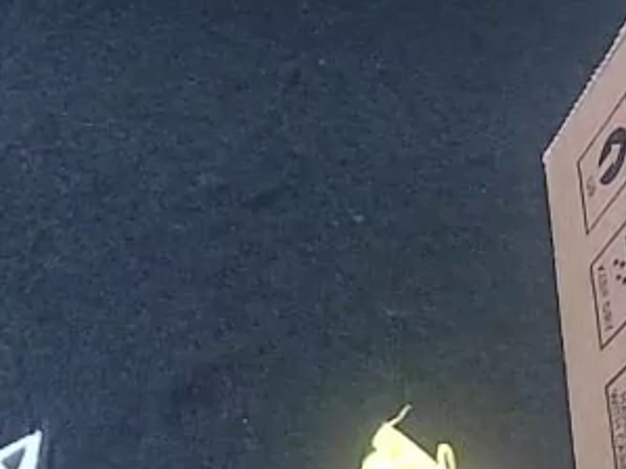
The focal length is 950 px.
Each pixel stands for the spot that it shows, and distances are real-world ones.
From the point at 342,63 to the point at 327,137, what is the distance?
0.030 metres

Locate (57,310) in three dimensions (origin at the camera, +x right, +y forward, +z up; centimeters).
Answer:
(-5.5, 19.9, -1.6)

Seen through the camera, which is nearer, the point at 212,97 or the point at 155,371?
the point at 155,371

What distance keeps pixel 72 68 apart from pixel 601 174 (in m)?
0.131

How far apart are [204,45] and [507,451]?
0.441 feet

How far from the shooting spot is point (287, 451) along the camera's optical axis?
7.52 inches

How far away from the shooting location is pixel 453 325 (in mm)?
222

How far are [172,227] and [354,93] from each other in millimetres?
71

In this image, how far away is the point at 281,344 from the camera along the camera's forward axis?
0.680ft

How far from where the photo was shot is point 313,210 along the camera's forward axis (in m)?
0.235

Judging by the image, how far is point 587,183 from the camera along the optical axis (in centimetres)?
23.3

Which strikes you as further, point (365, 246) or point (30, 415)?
point (365, 246)

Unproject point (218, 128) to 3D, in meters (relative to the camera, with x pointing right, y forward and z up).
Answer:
(-0.024, 0.246, 0.027)

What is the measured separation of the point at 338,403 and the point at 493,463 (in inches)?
1.32

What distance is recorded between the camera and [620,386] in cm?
19.5

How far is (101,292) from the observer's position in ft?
0.671

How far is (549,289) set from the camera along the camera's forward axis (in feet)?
0.772

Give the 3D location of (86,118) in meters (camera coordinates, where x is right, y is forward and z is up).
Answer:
(-0.057, 0.237, 0.030)

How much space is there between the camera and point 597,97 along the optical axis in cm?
23.9

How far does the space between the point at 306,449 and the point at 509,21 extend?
0.529ft
